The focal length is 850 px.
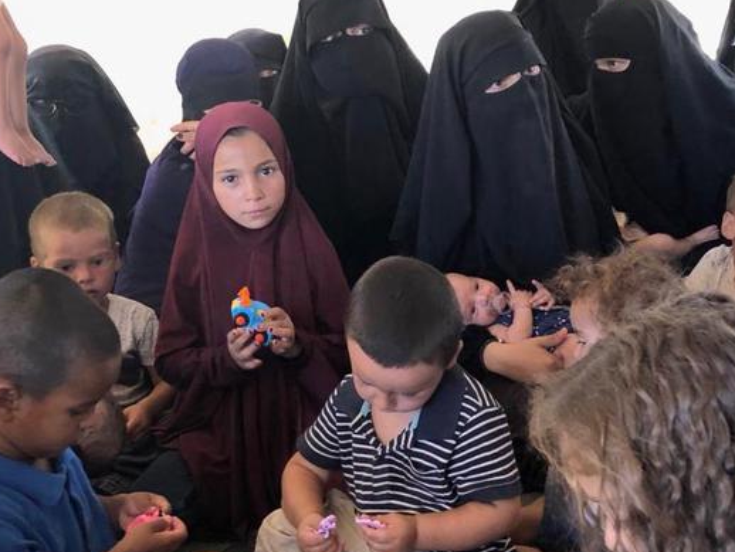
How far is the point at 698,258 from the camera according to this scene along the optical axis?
2.96m

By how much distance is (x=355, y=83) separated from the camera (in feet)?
10.1

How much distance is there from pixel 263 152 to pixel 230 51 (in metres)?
1.00

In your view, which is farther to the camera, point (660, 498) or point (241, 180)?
point (241, 180)

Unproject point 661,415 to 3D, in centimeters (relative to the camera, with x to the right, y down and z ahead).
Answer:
(35, 17, 102)

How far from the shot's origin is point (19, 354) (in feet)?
5.12

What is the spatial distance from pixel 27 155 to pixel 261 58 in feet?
4.70

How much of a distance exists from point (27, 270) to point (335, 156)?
172cm

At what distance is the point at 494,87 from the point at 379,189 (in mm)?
671

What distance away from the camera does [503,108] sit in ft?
8.76

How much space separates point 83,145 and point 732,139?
2.40m

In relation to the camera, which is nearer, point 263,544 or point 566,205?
point 263,544

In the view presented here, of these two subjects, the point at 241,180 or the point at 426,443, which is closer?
the point at 426,443

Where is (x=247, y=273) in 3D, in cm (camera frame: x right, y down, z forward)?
(-34, -1, 244)

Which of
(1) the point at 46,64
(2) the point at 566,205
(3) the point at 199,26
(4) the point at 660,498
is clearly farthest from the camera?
(3) the point at 199,26

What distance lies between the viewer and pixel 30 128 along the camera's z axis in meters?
3.00

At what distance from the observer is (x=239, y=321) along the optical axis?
2263 millimetres

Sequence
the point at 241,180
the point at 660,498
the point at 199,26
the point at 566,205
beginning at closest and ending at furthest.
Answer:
the point at 660,498
the point at 241,180
the point at 566,205
the point at 199,26

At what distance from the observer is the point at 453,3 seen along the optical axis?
5138 millimetres

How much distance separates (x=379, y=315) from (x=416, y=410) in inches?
10.6

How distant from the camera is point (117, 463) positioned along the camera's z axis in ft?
8.08

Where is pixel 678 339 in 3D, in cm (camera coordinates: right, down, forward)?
(39, 8, 107)

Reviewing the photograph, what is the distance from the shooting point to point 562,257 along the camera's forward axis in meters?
2.72
